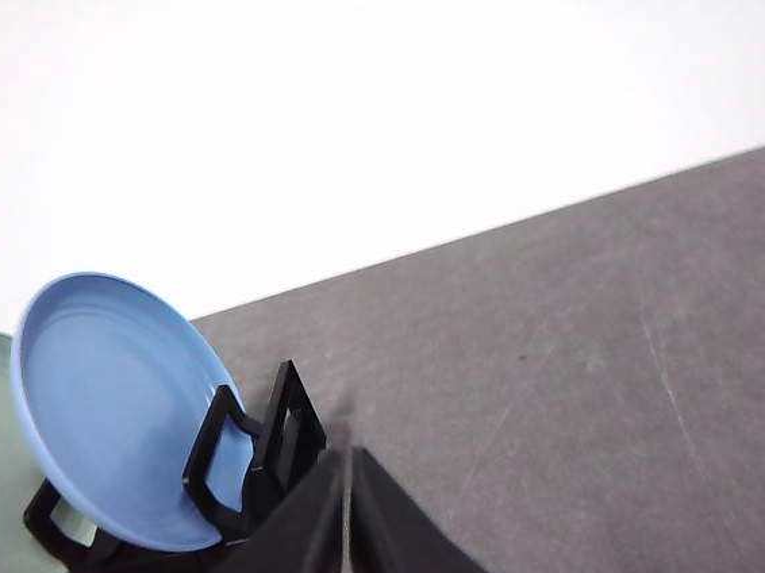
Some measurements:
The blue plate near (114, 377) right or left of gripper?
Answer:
Left
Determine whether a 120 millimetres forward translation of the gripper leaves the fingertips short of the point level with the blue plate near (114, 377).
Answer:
Yes
